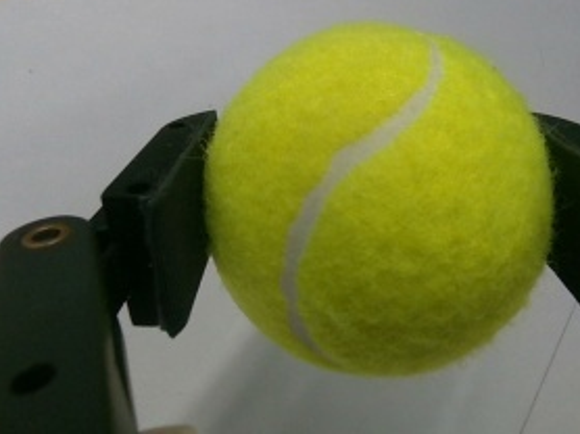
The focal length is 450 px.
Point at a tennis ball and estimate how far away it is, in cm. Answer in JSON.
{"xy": [378, 178], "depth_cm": 7.2}
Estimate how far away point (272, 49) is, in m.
0.240
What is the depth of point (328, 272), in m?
0.076
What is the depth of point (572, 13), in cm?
31.2
